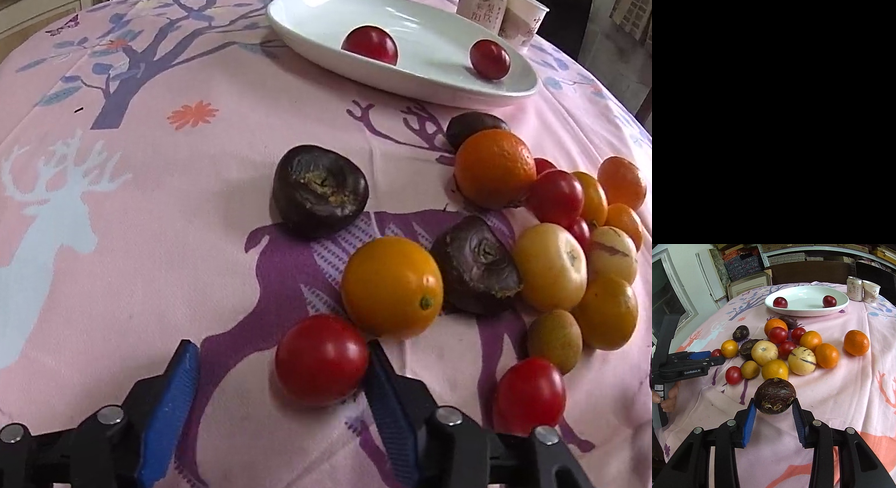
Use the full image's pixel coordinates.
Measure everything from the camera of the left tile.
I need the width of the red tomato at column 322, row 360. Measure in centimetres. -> 3.0
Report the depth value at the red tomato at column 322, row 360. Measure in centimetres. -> 10.1
